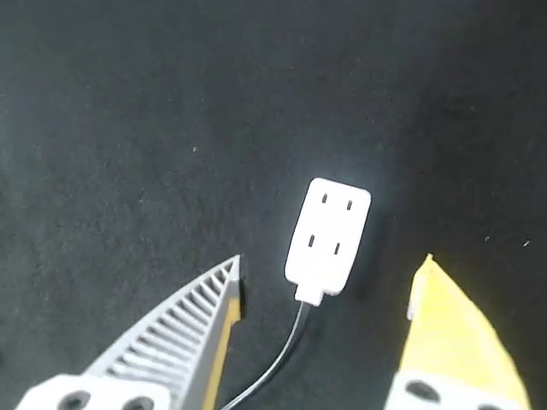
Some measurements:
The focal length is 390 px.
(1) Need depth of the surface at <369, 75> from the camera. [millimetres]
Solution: 229
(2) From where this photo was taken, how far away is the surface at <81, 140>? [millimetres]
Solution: 248
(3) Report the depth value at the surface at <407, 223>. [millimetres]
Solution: 198
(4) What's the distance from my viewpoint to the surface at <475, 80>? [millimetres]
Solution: 216
